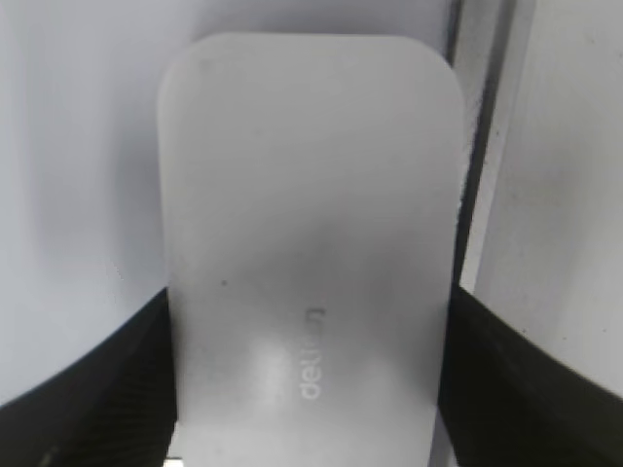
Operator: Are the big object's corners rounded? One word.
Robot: Yes
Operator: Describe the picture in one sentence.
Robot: A light grey, rounded rectangular object marked "deli" sits between two dark gripper fingers, above pale surfaces with a dark gap at the right.
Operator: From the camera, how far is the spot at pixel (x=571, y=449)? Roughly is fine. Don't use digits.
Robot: six centimetres
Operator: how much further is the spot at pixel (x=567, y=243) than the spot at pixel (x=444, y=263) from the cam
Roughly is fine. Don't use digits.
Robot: four centimetres
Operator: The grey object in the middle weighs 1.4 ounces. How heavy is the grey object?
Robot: The grey object weighs 1.4 ounces.
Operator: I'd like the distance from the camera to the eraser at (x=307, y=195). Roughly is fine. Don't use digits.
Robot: ten centimetres
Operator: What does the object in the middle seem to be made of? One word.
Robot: Plastic
